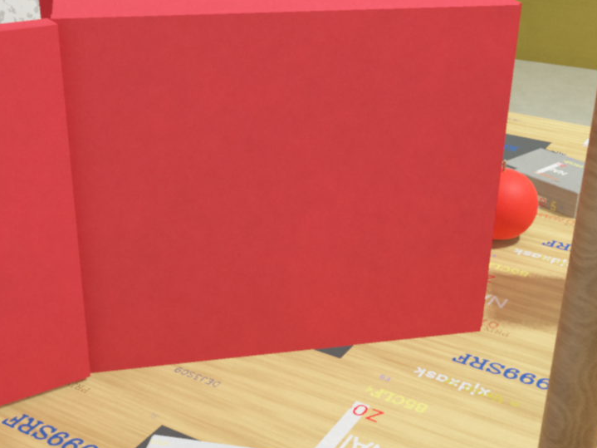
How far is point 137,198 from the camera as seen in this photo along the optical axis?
0.568m

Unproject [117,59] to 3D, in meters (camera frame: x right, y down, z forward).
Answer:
(-0.104, -0.095, 0.529)

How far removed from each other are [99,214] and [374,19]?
0.205 meters

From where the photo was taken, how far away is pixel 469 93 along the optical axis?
58.7cm

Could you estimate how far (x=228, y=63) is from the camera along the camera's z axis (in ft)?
1.785

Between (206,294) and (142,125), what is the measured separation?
0.125m

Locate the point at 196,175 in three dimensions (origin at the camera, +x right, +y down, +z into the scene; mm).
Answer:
(-63, -30, 570)

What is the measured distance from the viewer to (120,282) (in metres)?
0.589

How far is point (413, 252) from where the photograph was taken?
2.064 feet

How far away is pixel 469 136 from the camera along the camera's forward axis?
60.1cm

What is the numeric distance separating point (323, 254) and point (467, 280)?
110mm

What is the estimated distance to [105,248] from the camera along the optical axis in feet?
1.894

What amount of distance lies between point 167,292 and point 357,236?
0.131m

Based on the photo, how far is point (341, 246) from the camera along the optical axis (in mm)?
615

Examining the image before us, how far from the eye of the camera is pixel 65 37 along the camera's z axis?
0.517m

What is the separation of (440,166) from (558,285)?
7.66 inches

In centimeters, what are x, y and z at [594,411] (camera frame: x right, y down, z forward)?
(13.9, 8.8, 43.2)

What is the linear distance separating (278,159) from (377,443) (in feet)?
0.606
